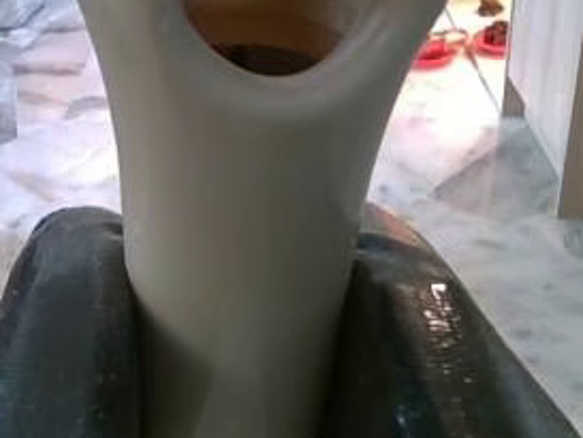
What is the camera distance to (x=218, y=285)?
0.072 metres

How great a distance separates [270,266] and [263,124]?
0.013 m

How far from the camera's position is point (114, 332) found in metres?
0.072

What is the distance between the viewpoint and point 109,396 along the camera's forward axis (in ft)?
0.217

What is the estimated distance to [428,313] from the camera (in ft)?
0.252

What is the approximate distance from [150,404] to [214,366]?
0.011m

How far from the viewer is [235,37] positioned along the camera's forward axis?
7.3 cm

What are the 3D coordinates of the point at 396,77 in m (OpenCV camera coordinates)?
(0.008, -0.011, 0.068)

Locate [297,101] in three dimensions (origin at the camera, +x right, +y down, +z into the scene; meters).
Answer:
(0.000, -0.009, 0.064)

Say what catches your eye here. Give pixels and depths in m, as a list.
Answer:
- white broom handle (261, 112): 0.063 m

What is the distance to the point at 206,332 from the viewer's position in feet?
0.248

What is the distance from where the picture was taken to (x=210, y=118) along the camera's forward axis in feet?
0.206

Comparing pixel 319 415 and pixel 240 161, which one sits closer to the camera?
pixel 240 161

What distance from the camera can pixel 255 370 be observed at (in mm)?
79
